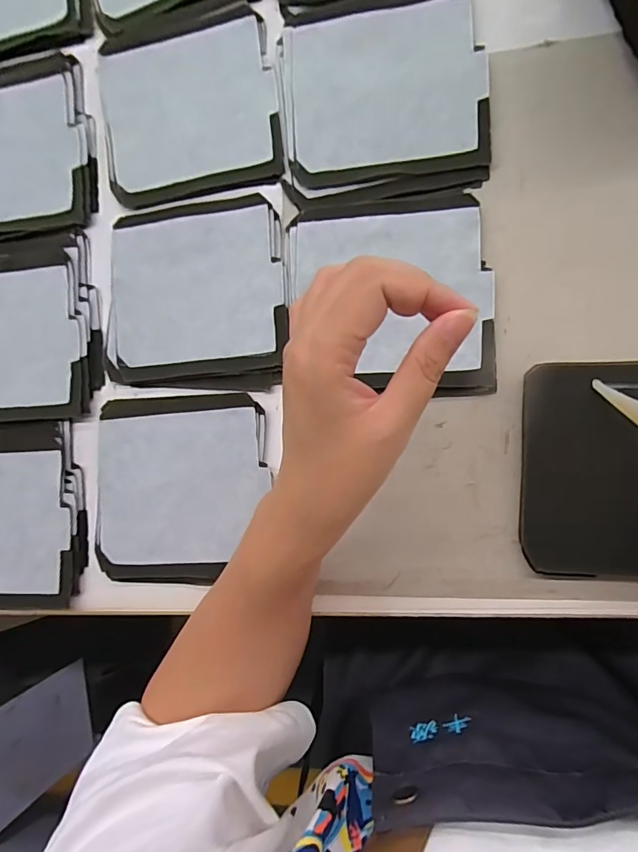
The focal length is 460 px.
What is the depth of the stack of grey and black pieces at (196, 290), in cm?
33.4
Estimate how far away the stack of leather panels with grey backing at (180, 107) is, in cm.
34.3
